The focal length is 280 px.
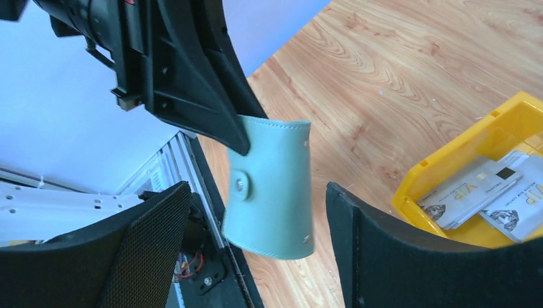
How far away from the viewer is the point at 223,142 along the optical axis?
0.21 metres

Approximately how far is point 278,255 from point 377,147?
11.43 inches

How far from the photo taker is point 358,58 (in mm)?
523

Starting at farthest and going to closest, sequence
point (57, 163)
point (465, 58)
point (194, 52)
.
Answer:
point (57, 163)
point (465, 58)
point (194, 52)

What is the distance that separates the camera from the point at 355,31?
21.94 inches

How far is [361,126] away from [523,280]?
1.457ft

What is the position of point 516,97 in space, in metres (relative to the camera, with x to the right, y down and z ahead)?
(0.262, -0.058, 0.289)

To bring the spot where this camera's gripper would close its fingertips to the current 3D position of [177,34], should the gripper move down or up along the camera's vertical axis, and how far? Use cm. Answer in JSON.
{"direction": "up", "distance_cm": 9.0}

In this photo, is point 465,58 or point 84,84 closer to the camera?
point 465,58

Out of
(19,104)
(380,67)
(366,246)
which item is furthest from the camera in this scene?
(19,104)

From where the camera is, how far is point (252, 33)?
64.0cm

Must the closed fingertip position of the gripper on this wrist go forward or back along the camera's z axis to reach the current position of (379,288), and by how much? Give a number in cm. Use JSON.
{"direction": "back", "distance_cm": 7.3}

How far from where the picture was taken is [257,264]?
0.46 metres

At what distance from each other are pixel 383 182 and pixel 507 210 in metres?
0.14

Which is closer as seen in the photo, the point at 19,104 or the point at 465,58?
the point at 465,58

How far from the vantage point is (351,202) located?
4.31 inches

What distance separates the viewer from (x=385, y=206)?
38.8 centimetres

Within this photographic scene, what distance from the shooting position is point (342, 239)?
11.2 cm

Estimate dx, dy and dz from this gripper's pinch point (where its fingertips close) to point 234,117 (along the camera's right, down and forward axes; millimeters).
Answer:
(-19, -44, 46)

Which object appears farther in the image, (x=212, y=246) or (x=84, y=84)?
(x=84, y=84)

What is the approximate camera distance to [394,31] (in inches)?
19.88

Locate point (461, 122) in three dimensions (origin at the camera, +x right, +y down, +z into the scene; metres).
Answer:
(0.270, -0.041, 0.381)

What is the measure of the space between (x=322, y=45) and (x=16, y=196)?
565 millimetres

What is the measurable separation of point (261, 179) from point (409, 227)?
0.12 m

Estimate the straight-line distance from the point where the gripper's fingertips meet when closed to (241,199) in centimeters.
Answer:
6.2

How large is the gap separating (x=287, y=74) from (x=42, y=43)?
0.46m

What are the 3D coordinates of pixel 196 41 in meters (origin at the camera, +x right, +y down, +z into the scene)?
(-0.046, -0.071, 0.175)
